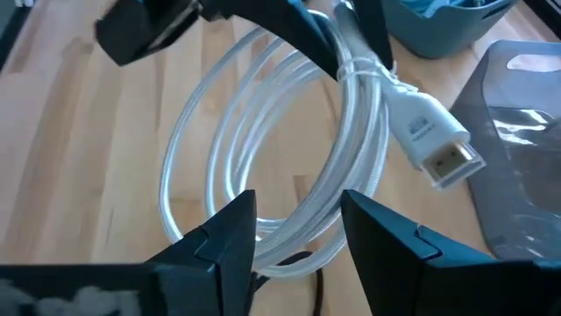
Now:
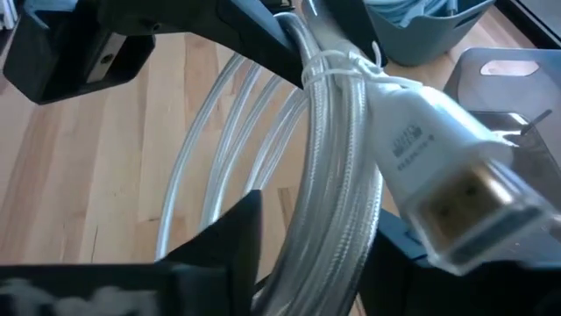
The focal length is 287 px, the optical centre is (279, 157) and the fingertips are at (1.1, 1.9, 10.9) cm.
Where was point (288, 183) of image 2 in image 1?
[304, 170]
